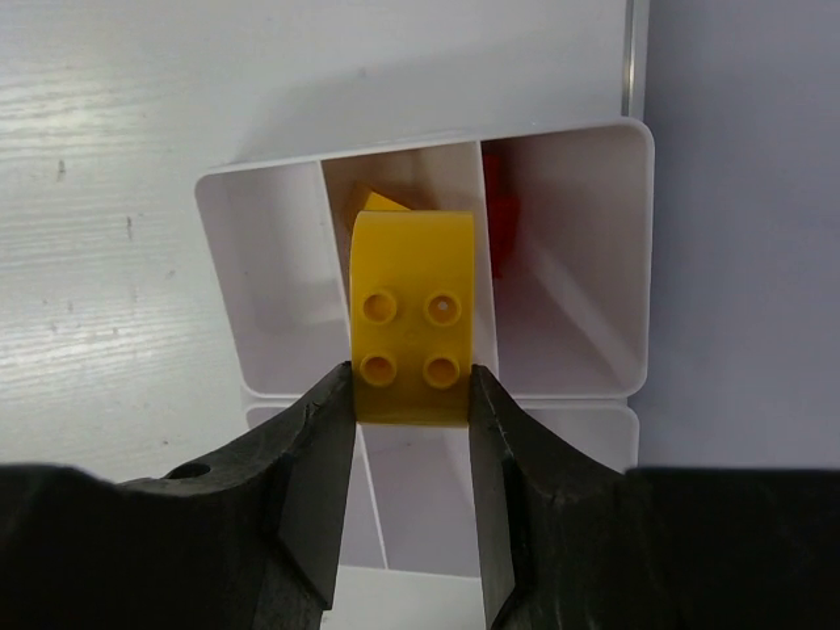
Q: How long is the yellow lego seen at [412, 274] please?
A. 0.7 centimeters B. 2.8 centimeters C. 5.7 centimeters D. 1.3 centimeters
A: C
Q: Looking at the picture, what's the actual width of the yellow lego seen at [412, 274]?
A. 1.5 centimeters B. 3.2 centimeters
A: B
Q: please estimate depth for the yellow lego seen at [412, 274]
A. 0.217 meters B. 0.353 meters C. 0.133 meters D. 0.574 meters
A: C
